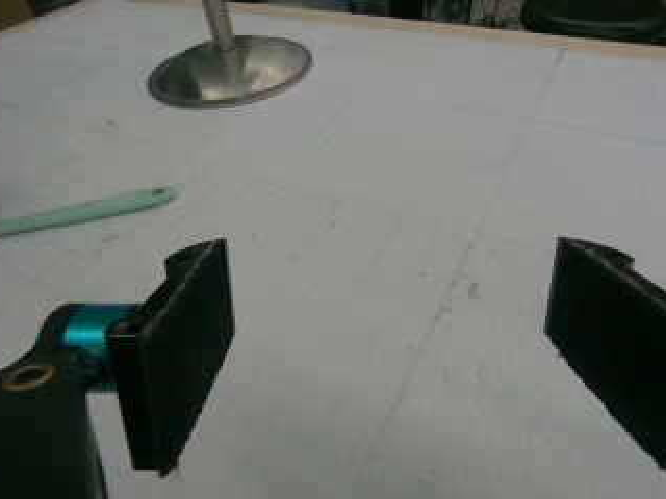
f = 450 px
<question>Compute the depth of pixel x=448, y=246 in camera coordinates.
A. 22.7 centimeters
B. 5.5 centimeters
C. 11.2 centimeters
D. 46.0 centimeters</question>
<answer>A. 22.7 centimeters</answer>
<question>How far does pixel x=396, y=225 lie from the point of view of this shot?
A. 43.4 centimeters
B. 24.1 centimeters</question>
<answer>B. 24.1 centimeters</answer>
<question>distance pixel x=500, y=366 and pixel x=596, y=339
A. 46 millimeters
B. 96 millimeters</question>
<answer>B. 96 millimeters</answer>
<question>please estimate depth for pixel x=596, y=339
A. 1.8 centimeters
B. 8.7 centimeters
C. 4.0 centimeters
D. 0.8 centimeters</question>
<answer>B. 8.7 centimeters</answer>
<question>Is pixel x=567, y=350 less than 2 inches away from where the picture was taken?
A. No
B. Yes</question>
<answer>A. No</answer>
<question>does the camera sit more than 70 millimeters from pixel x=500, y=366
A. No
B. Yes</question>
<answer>B. Yes</answer>
